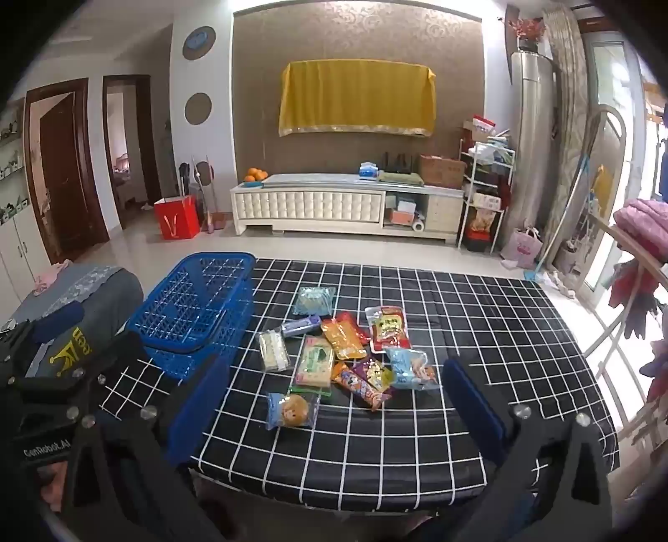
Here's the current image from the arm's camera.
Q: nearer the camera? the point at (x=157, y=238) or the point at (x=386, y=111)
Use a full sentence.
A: Between the point at (x=157, y=238) and the point at (x=386, y=111), the one that comes first in depth is the point at (x=386, y=111).
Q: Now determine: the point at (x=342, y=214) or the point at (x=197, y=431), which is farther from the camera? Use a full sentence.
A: As for the point at (x=342, y=214) and the point at (x=197, y=431), the farther away is the point at (x=342, y=214).
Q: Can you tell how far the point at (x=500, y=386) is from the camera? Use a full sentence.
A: The point at (x=500, y=386) sits 0.37 metres from the camera.
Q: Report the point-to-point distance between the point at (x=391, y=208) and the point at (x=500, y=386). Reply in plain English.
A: Straight-line distance, the point at (x=391, y=208) to the point at (x=500, y=386): 1.59 metres.
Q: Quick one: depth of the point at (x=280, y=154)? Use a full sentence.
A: The distance between the camera and the point at (x=280, y=154) comes out to 1.91 metres.
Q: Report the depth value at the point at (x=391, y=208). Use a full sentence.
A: The point at (x=391, y=208) is at a depth of 1.78 metres.
